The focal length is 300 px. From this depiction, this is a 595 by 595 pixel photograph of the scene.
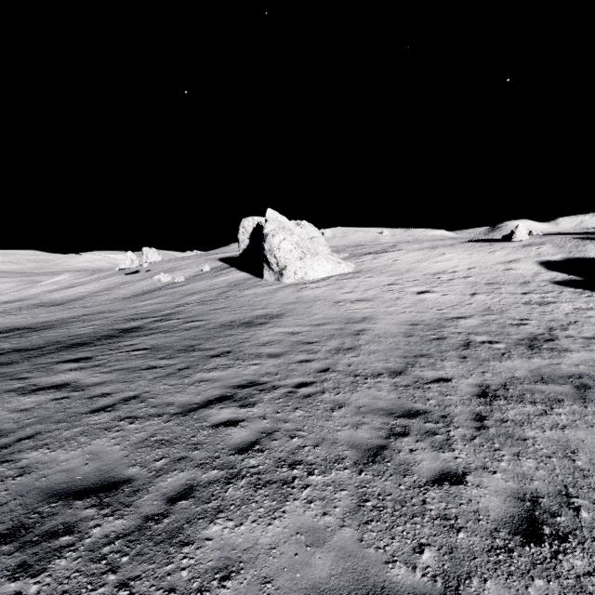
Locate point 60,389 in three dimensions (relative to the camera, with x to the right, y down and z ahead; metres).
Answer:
(-6.85, 2.65, 8.61)

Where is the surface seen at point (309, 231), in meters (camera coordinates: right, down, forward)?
(1.52, -8.59, 39.00)

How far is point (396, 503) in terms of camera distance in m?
4.04

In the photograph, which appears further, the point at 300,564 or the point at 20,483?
the point at 20,483

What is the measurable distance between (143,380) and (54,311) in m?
36.8

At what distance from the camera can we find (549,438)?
217 inches

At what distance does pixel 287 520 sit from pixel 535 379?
26.4ft

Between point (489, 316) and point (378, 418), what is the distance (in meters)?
11.7

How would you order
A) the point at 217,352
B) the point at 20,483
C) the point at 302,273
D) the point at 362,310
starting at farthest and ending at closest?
the point at 302,273, the point at 362,310, the point at 217,352, the point at 20,483

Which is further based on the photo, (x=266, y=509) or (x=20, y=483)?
(x=20, y=483)

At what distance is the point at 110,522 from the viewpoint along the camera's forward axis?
382cm

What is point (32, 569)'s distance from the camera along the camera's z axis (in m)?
3.23

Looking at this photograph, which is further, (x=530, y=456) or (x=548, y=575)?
(x=530, y=456)

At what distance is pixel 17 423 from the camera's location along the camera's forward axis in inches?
260

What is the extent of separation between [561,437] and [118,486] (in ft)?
25.2

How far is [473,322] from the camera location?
14.1 meters

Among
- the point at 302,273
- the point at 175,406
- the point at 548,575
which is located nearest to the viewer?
the point at 548,575

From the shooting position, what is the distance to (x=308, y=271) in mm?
27953

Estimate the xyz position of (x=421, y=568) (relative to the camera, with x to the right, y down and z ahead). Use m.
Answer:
(1.32, 2.88, 3.16)

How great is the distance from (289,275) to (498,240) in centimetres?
2506

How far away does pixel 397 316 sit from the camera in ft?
50.5

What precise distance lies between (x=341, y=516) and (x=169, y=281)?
4753 centimetres

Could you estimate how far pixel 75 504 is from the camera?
4145 millimetres
